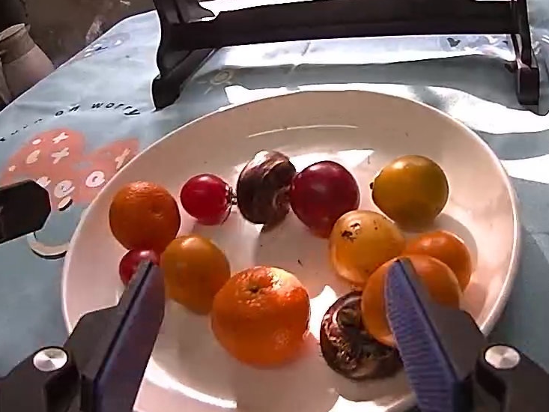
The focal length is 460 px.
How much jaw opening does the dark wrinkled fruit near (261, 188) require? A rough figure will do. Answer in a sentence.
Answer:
The dark wrinkled fruit near (261, 188) is roughly 0.03m across.
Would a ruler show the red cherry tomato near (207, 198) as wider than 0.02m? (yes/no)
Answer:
yes
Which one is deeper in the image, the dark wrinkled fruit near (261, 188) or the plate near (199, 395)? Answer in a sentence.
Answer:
From the camera's viewpoint, the farther of the plate near (199, 395) and the dark wrinkled fruit near (261, 188) is the dark wrinkled fruit.
